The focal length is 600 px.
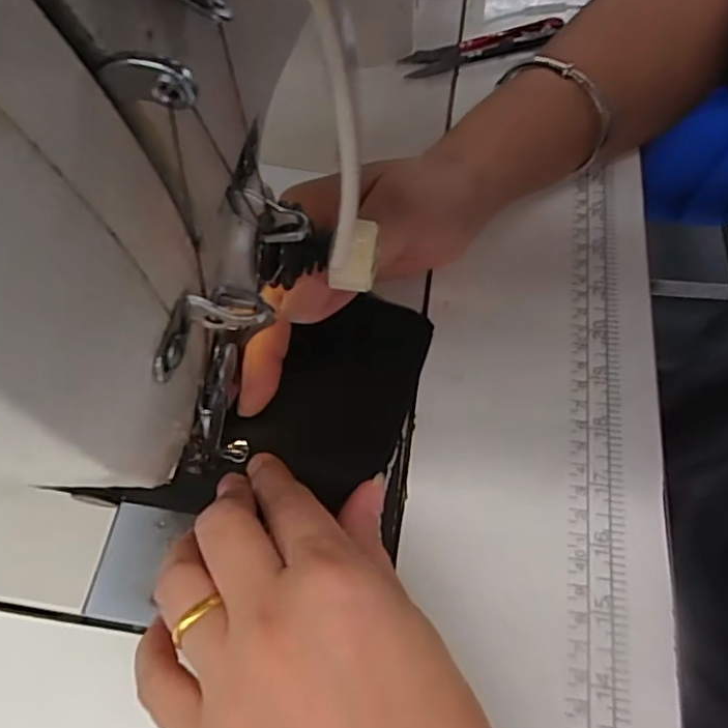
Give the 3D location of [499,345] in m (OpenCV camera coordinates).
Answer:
(0.067, -0.009, 0.296)

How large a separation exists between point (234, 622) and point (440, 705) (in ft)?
0.215

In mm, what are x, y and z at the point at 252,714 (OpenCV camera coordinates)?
(-32, 100, 179)

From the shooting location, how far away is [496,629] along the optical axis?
0.797 ft

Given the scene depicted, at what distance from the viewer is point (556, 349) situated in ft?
0.963

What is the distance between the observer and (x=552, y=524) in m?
0.258

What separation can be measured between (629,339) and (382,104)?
0.659 feet

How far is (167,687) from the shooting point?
0.200 m

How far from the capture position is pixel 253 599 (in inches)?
7.38

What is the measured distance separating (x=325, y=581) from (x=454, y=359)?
5.46 inches

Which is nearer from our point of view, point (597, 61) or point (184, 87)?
point (184, 87)

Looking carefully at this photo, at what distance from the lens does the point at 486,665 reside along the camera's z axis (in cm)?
23.7

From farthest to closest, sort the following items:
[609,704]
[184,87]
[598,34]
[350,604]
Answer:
[598,34] > [609,704] > [350,604] > [184,87]

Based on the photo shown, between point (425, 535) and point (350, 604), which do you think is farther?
point (425, 535)

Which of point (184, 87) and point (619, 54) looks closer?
point (184, 87)

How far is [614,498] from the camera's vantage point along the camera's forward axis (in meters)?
0.262

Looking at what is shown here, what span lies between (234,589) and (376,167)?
0.164m

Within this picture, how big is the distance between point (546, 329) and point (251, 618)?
194 mm

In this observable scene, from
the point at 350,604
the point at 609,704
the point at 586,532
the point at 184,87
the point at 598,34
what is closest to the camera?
the point at 184,87

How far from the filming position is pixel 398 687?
0.589ft

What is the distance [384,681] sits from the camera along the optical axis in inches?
7.05

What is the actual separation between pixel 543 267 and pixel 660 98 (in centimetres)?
11.4

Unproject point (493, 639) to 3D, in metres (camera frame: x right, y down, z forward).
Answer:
(0.051, 0.108, 0.241)
